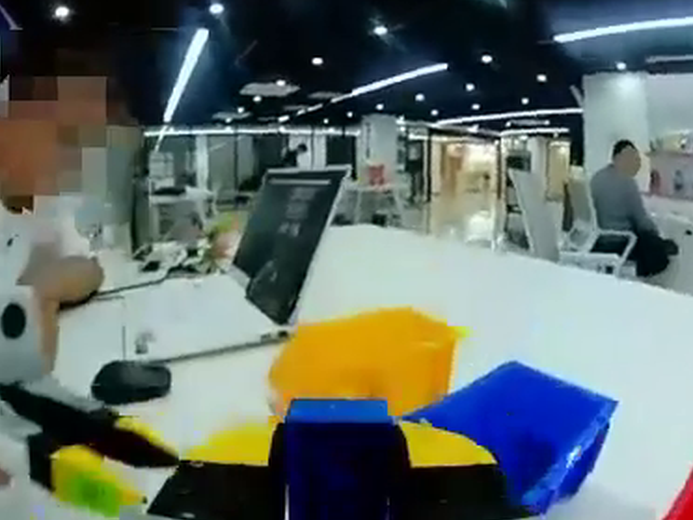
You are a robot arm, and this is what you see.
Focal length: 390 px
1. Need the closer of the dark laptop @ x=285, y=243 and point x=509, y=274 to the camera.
The dark laptop @ x=285, y=243
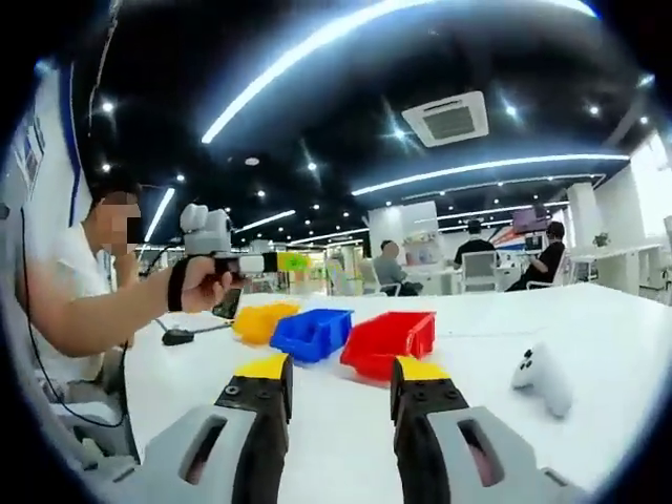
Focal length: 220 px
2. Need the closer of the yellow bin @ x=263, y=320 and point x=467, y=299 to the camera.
The yellow bin @ x=263, y=320
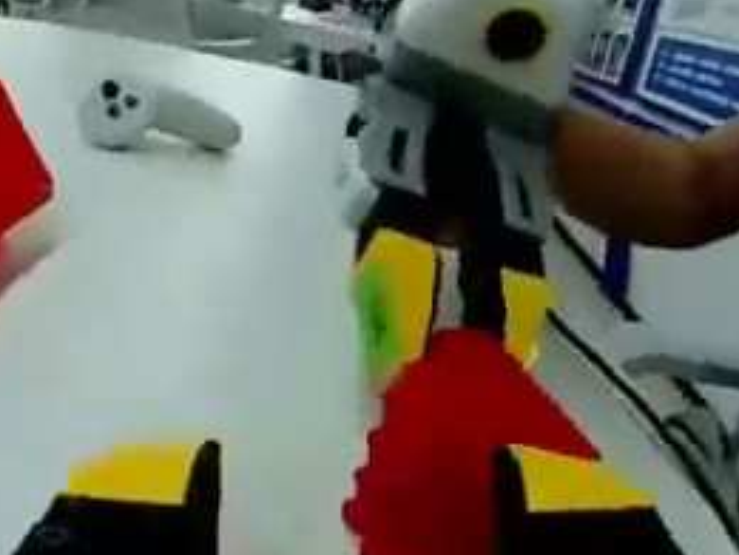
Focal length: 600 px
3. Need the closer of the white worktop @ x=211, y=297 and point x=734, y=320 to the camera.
The white worktop @ x=211, y=297
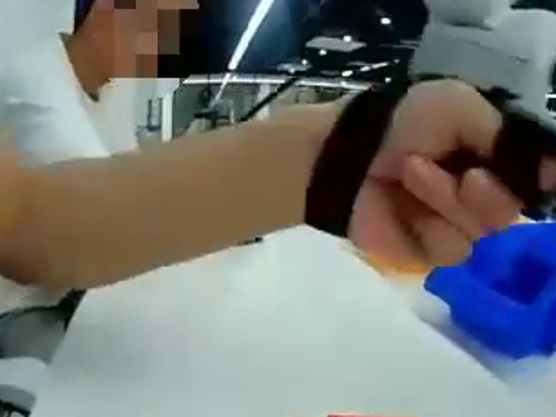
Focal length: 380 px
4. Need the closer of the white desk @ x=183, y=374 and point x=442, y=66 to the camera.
Point x=442, y=66
